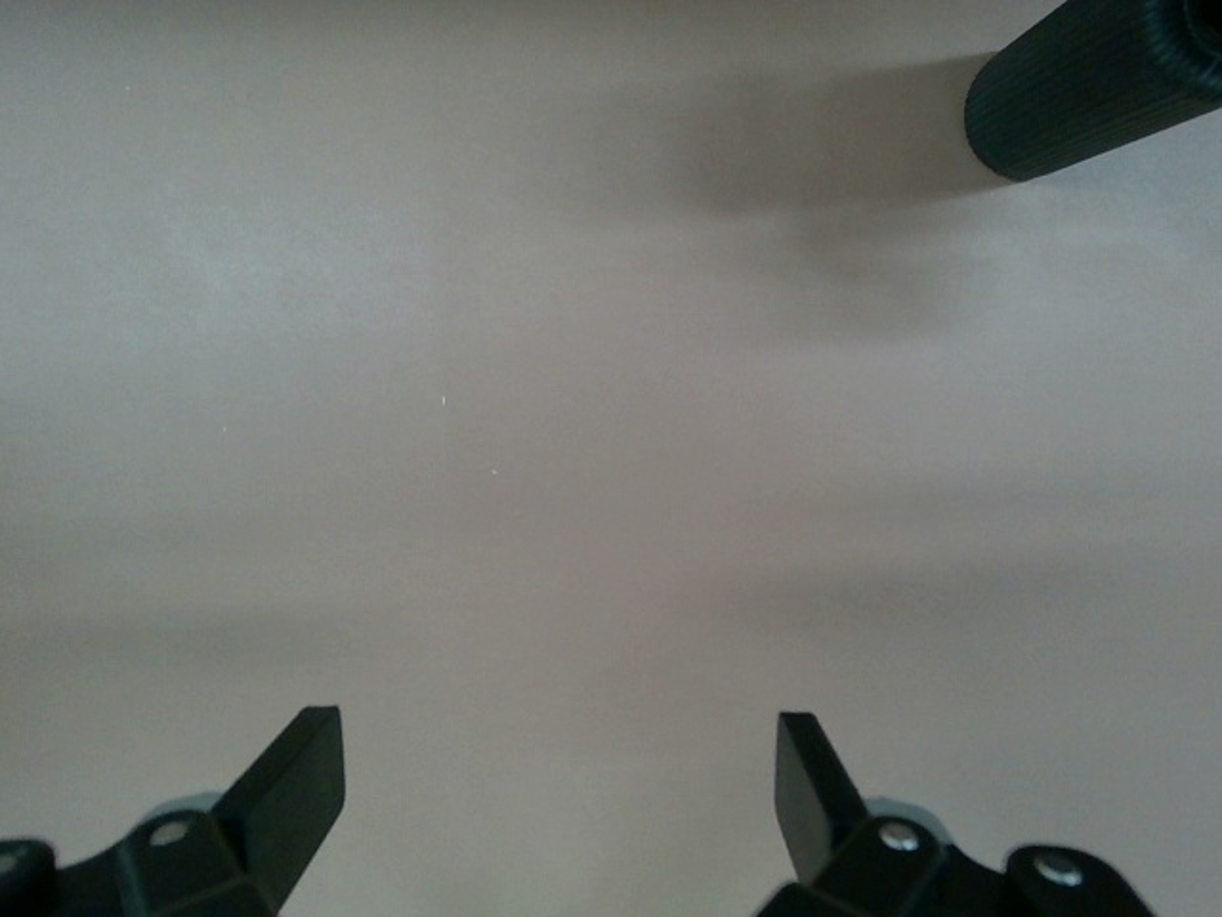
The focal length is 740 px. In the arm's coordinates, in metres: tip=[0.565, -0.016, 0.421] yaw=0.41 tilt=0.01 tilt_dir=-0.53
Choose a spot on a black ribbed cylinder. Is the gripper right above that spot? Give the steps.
Black ribbed cylinder: pixel (1098, 86)
Going straight down, the gripper lands at: (592, 468)
Error right in the picture ≈ 0.282 m
Error up in the picture ≈ 0.228 m
Picture right, in the arm's axes = (cos(yaw), sin(yaw)) = (cos(0.41), sin(0.41)) = (0.917, 0.399)
Picture up, in the arm's axes = (-sin(yaw), cos(yaw)) = (-0.399, 0.917)
Move = error right × picture right + error up × picture up = 0.282 × (0.917, 0.399) + 0.228 × (-0.399, 0.917) = (0.168, 0.322) m
New position = tip + move = (0.565, -0.016) + (0.168, 0.322) = (0.733, 0.306) m
Length of the move = √(0.168² + 0.322²) = 0.363 m
Lined up (within 0.02 m)? 0.363 ≥ 0.02, so no
